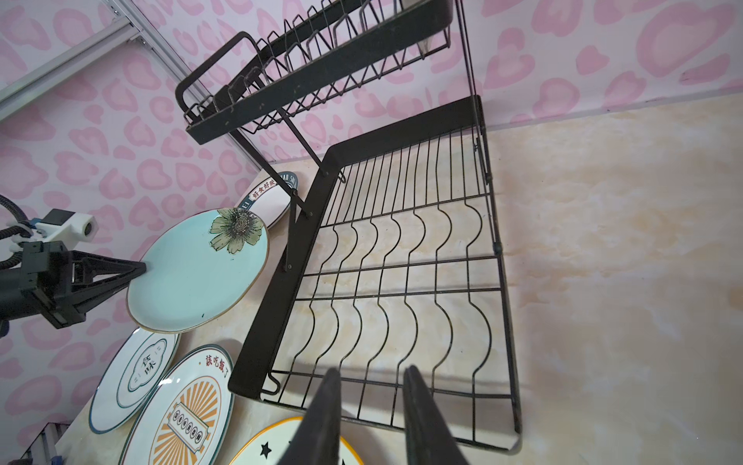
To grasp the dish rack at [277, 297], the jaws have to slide left.
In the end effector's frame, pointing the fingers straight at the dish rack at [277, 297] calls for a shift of 12 centimeters to the left and 14 centimeters down.
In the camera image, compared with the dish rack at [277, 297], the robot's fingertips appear lower.
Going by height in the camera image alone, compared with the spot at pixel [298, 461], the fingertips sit higher.
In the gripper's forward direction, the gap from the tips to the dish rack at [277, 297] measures 22 centimeters.
